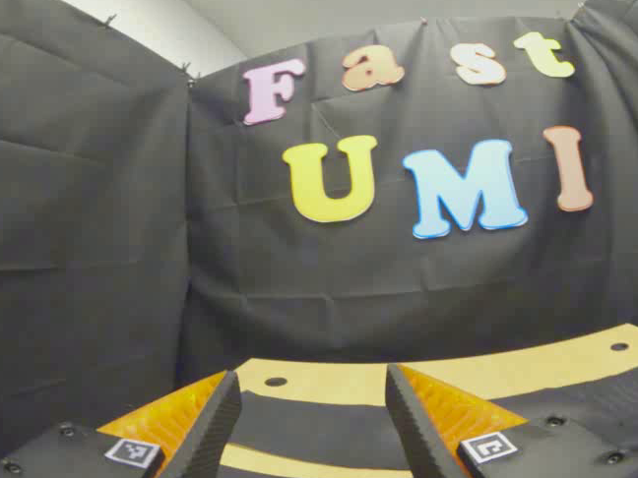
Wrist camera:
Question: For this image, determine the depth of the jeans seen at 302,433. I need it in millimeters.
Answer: Roughly 413 mm.

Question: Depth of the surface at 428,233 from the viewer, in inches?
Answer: The surface at 428,233 sits about 29.1 in away.

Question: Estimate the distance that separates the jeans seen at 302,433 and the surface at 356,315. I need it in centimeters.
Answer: approx 42.7 cm

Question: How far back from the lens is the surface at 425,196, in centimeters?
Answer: Roughly 74.0 cm from the viewpoint.

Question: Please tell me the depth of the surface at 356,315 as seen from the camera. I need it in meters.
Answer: I'd estimate 0.802 m.

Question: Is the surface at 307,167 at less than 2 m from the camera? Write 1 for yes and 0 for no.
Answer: 1

